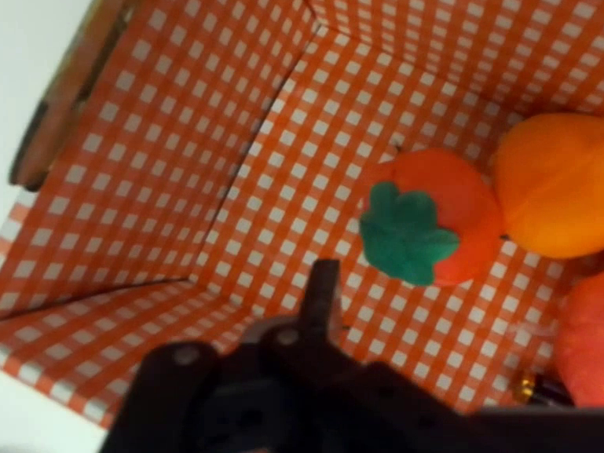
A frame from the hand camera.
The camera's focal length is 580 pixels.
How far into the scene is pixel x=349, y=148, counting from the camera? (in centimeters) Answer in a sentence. From the viewpoint of this photo, pixel x=349, y=148 is 25.5 cm away.
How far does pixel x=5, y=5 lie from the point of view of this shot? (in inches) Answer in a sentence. From the viewpoint of this photo, pixel x=5, y=5 is 12.4 in away.
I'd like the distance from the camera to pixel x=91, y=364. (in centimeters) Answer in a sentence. The z-distance from the camera to pixel x=91, y=364 is 18.5 cm.
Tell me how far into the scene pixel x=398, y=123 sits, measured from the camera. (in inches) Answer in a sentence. The range from the camera to pixel x=398, y=123 is 9.9 in.
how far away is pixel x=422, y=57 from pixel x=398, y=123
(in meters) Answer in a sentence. The Euclidean distance from pixel x=398, y=123 to pixel x=422, y=57 measures 0.030 m.
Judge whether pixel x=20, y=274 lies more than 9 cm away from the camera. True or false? True.
